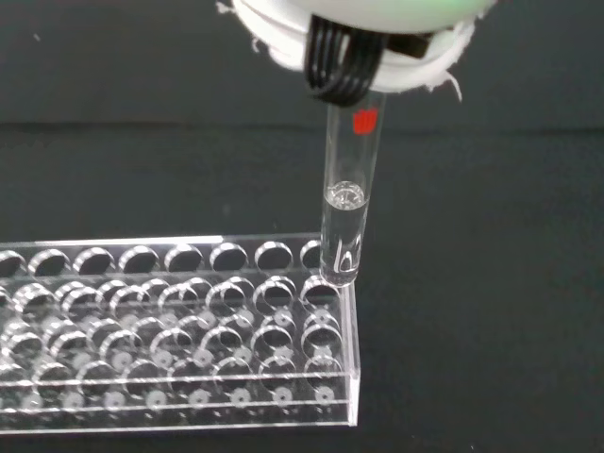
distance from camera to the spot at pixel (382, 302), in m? Around 0.363 meters
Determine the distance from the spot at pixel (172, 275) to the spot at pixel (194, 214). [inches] Around 2.1 inches
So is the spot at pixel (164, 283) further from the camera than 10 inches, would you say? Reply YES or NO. YES
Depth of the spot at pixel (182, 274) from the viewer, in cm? Around 37.5 centimeters
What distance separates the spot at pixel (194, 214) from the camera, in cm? Around 41.0 centimeters
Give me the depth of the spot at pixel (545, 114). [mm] Around 461 millimeters
